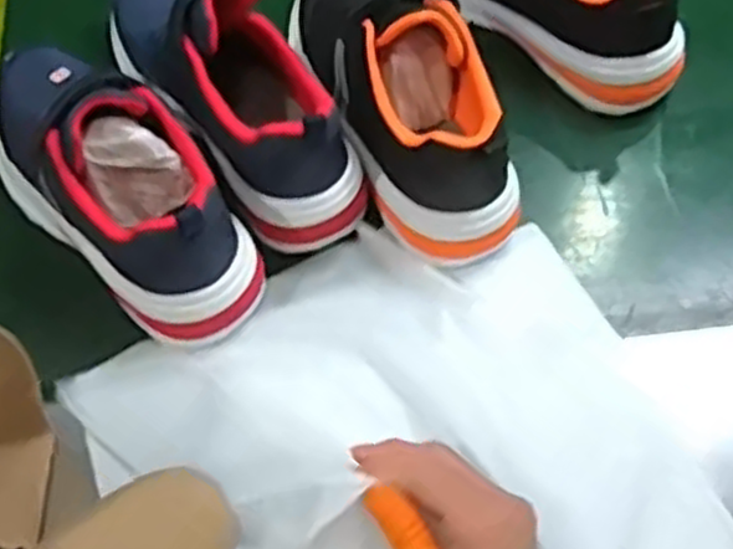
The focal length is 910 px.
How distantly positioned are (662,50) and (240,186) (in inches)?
11.59

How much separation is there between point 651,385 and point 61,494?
32.2cm

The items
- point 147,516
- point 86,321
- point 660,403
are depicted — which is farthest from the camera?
point 86,321

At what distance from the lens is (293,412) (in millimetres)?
496

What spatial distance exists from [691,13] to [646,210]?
0.189 m

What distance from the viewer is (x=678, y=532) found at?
0.461m

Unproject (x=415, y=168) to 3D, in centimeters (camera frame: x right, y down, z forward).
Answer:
(2.8, -6.2, 52.1)

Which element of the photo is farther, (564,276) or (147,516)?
(564,276)

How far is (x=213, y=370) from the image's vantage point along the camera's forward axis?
1.726 feet

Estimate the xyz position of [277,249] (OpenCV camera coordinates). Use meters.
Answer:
(-0.056, -0.016, 0.575)

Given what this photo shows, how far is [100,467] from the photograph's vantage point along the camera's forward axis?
1.602 feet

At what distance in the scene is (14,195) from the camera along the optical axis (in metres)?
0.589

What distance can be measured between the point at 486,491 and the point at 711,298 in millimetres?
230

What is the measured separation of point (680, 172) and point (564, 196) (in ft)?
0.289

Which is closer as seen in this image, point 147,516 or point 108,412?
point 147,516

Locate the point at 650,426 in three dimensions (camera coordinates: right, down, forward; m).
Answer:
(0.153, 0.082, 0.488)

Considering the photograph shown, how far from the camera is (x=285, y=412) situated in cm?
49.8

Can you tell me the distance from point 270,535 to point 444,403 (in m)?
0.115

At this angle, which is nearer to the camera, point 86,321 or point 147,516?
point 147,516

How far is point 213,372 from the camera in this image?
52.5cm

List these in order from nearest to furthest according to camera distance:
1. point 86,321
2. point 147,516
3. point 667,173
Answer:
point 147,516 < point 86,321 < point 667,173

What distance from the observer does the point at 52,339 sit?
0.548 metres

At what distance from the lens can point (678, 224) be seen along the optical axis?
59.6 cm
